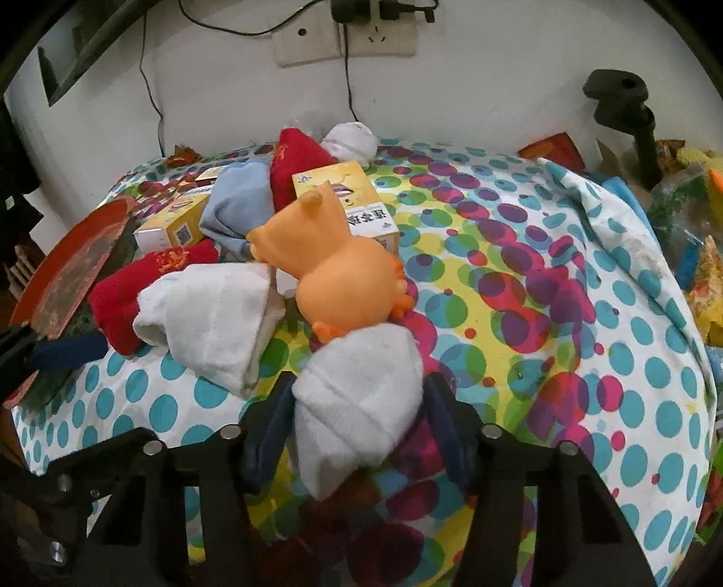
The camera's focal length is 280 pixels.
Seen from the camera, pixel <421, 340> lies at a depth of 14 centimetres.
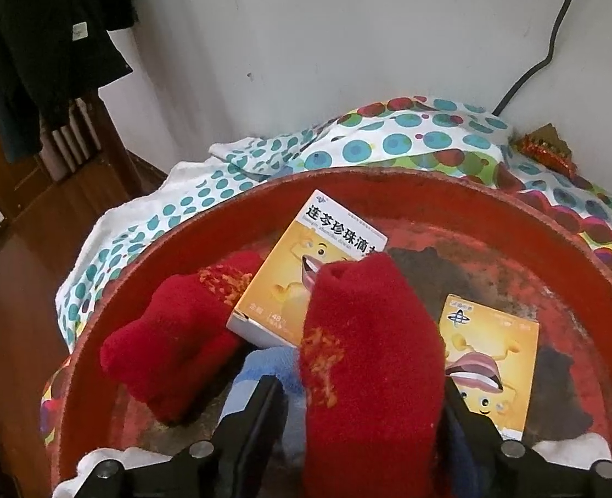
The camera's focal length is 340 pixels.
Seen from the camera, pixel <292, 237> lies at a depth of 16 centimetres.
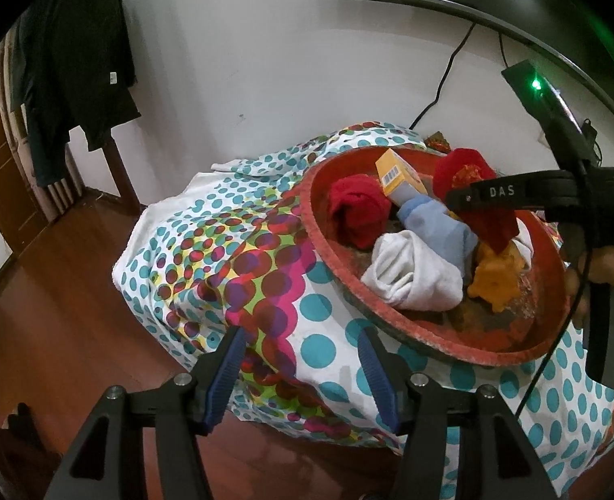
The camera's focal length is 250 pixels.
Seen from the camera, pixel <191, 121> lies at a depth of 68 centimetres.
